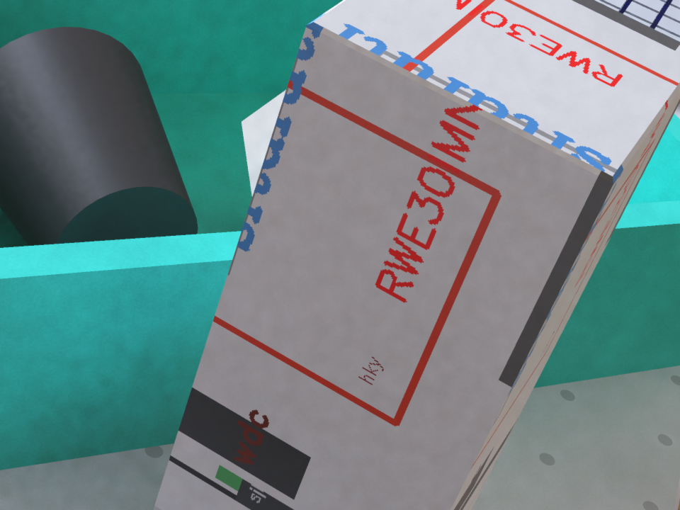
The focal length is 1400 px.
The distance separating the surface at (392, 437) and the cup located at (84, 144) is roughly 0.19 m.
Between the cup located at (84, 144) and the surface at (578, 281), the object deeper in the scene is the cup located at (84, 144).
Comparing the surface at (242, 166) with the surface at (80, 169), the object at greater depth is the surface at (242, 166).
The z-distance from the camera to the surface at (338, 339) is 0.29 m.
From the viewpoint of this photo, the surface at (554, 11) is 0.30 m away.
Of the surface at (278, 81) and the surface at (392, 437), the one sitting further away is the surface at (278, 81).
Measured point to point, the surface at (242, 166) and the surface at (80, 169) are 0.14 m apart.
